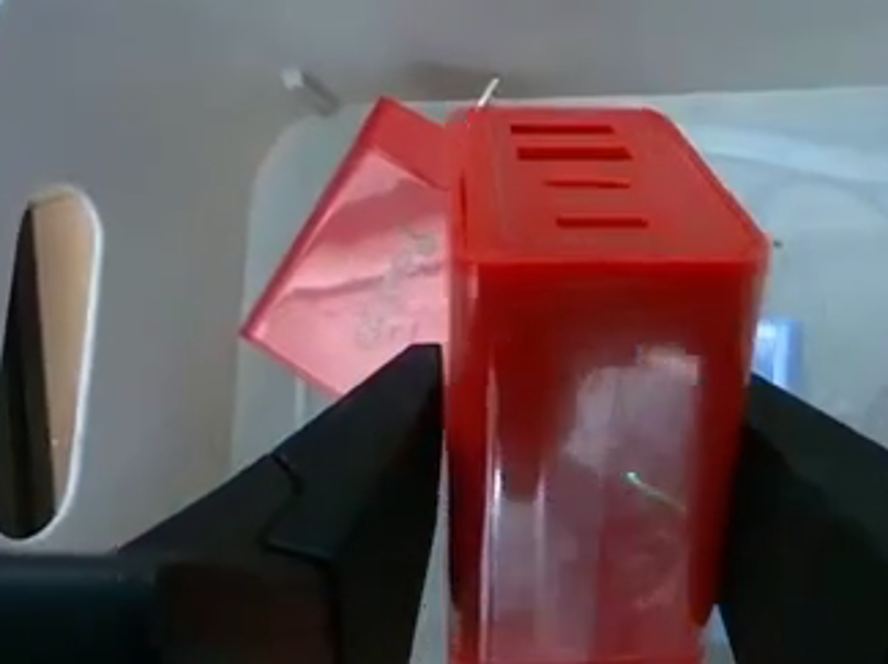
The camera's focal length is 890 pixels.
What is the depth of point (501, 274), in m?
0.072
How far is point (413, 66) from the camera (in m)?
0.186
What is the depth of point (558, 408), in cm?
7.7
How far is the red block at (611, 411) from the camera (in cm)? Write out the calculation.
True size: about 2.6 cm
Edges: (446, 409), (738, 413)
Apparent size = sqrt((738 - 446)^2 + (413 - 409)^2) = 292 px
Distance = focal length * true size / apparent size = 890 * 2.6 / 292 = 7.9 cm
